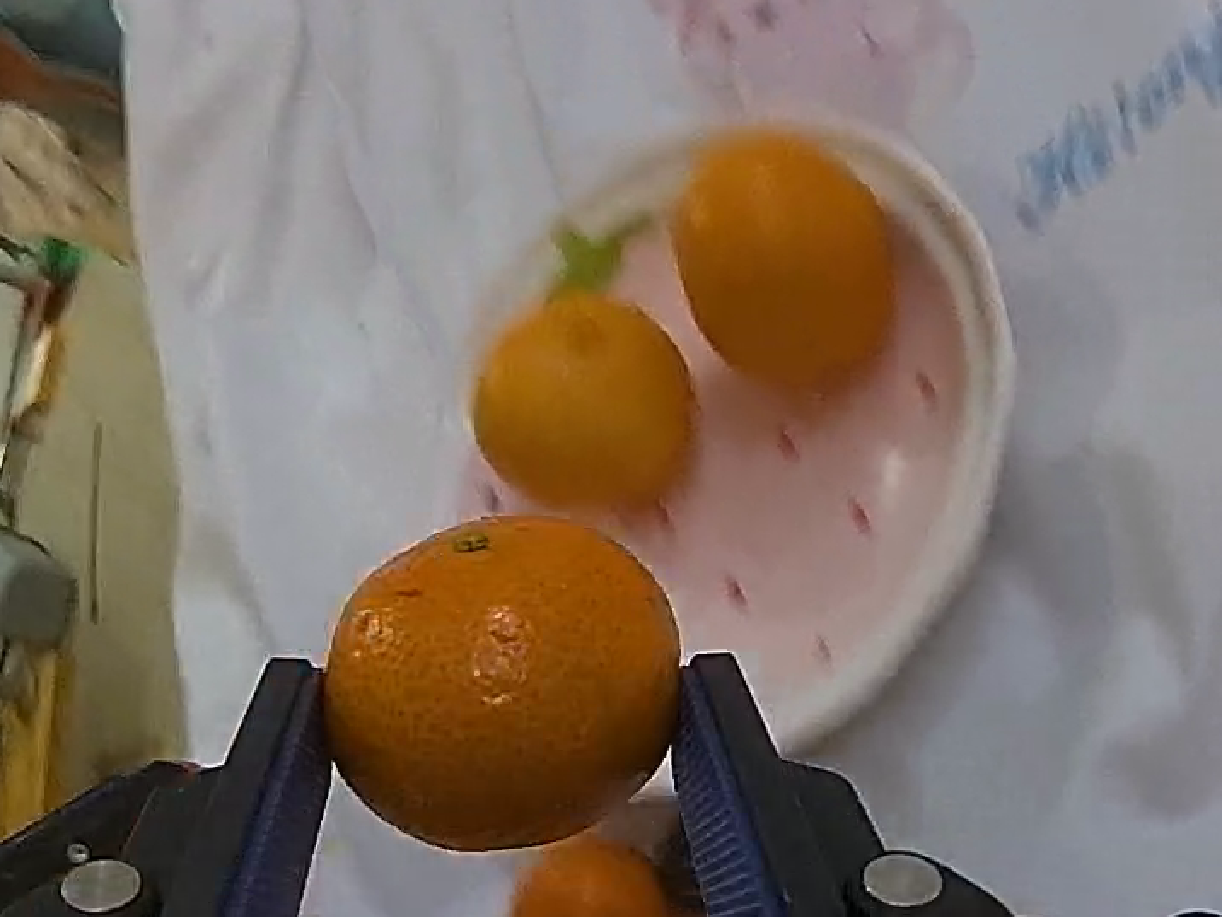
Does moving the pink strawberry-print plate at (813, 535) to the image centre require increasing its x-coordinate? no
If this photo were placed immediately to the right of another photo, would the pink strawberry-print plate at (813, 535) be closer to the join than to this photo's outer edge? no
